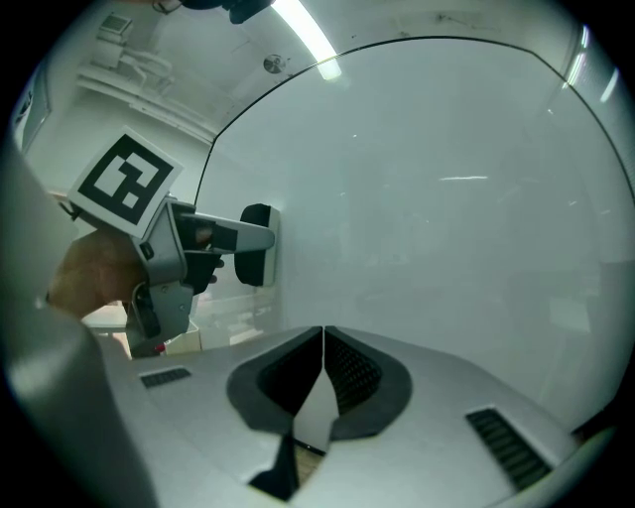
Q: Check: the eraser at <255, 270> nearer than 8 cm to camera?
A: No
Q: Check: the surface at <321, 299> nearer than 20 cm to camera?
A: Yes
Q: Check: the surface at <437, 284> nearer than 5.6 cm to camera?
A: No
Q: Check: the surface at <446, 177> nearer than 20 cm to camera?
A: Yes
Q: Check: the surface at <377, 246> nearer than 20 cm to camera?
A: Yes
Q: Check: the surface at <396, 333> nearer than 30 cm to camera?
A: Yes
